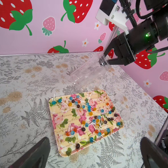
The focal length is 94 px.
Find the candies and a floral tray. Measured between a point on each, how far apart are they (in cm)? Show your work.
Candies: pixel (96, 120), depth ≈ 39.9 cm
Floral tray: pixel (61, 145), depth ≈ 30.6 cm
Difference in the image plane ≈ 12.2 cm
Depth difference = 39.9 - 30.6 = 9.3 cm
Total distance = sqrt(difference in the image plane^2 + depth difference^2) = sqrt(12.2^2 + 9.3^2) = 15.3 cm
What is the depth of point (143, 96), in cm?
65.3
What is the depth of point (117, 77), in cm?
68.2
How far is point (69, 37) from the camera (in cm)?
61.8
